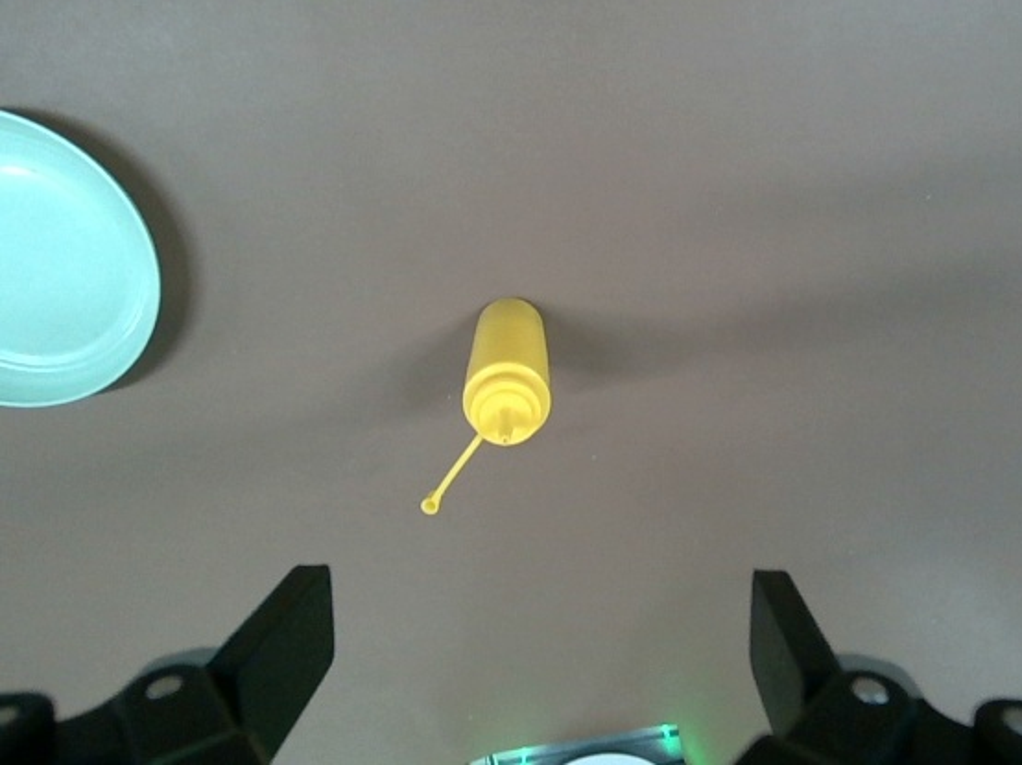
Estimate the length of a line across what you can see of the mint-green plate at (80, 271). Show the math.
Physical size ≈ 16.8 cm
Edge pixels: (80, 150), (80, 397)
Size in pixels = 397 - 150 = 247 px
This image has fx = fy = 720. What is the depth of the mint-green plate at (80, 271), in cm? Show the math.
Distance = focal length · physical size / size in pixels = 720 · 16.8 / 247 = 49.0 cm
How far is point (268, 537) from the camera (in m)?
0.561
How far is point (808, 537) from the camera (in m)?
0.602
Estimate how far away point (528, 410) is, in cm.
36.8
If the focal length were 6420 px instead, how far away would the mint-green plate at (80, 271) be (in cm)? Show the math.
Distance = focal length · physical size / size in pixels = 6420 · 16.8 / 247 = 436.7 cm
